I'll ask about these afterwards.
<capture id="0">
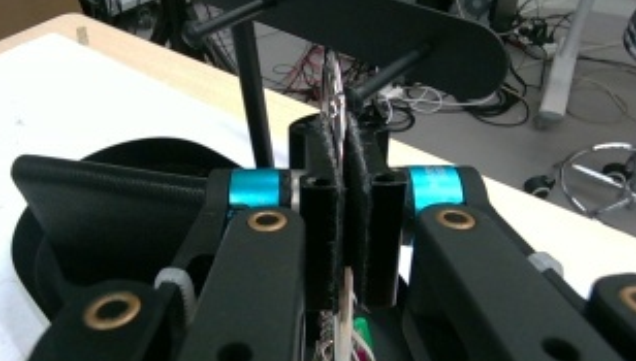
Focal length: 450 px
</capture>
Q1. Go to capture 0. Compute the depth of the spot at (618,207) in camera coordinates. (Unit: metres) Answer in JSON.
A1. {"result_m": 1.11}

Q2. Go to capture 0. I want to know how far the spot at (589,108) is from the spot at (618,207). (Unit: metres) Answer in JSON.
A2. {"result_m": 0.55}

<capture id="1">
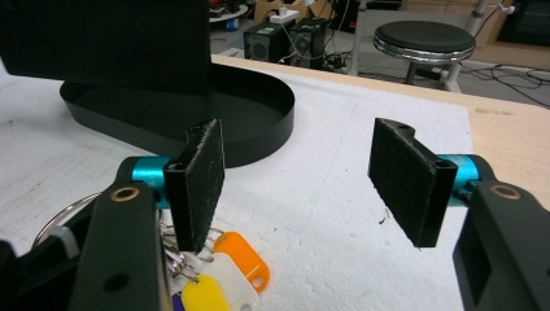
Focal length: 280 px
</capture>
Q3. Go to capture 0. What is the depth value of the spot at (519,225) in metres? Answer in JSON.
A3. {"result_m": 0.33}

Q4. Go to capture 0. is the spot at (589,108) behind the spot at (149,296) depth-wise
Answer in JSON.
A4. {"result": true}

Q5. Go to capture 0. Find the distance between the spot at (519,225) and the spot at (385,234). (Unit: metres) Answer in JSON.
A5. {"result_m": 0.28}

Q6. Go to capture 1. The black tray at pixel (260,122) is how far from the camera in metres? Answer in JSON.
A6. {"result_m": 0.32}

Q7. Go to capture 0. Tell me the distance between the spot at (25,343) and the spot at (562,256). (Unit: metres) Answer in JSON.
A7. {"result_m": 0.35}

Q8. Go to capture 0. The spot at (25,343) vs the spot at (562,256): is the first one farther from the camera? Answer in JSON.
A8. {"result": false}

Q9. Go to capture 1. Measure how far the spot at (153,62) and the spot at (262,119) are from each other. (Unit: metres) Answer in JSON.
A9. {"result_m": 0.13}

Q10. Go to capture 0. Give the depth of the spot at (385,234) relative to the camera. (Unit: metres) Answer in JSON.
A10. {"result_m": 0.09}

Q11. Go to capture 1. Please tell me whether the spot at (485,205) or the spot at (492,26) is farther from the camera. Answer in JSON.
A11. {"result": "spot at (492,26)"}

